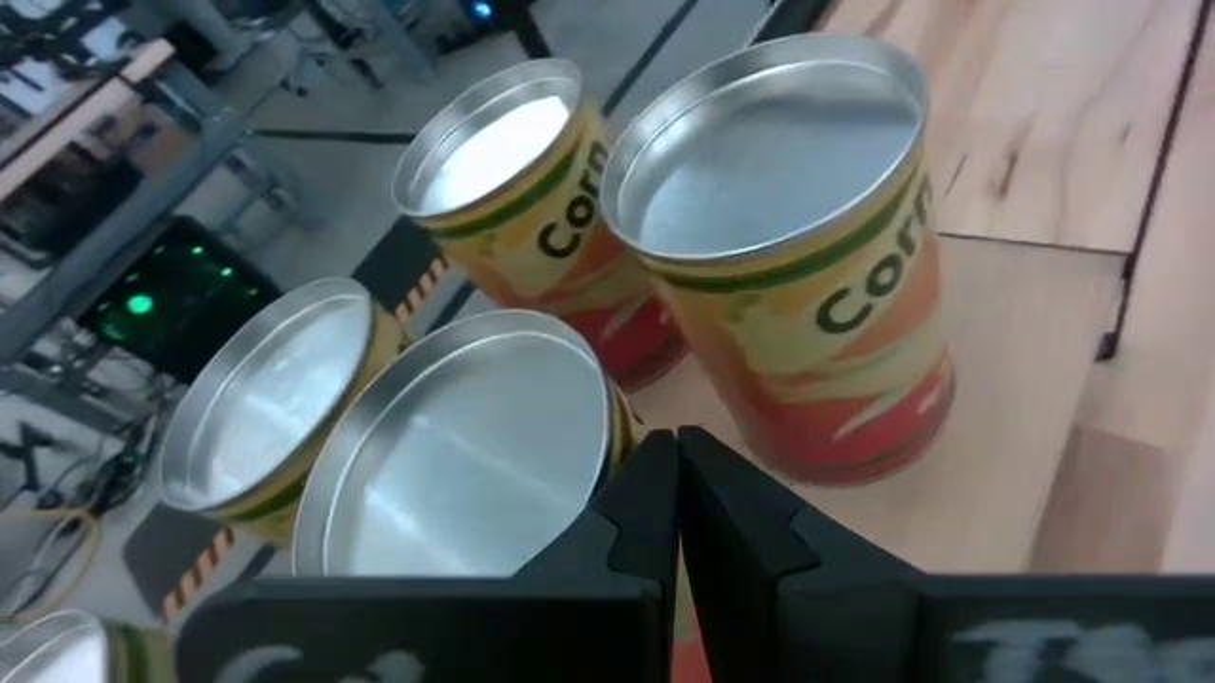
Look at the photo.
one of the shelved cans width estimate:
6.1 cm.
one of the shelved cans longest visible dimension:
11.9 cm.
camera range to the shelved cans:
11.2 cm.
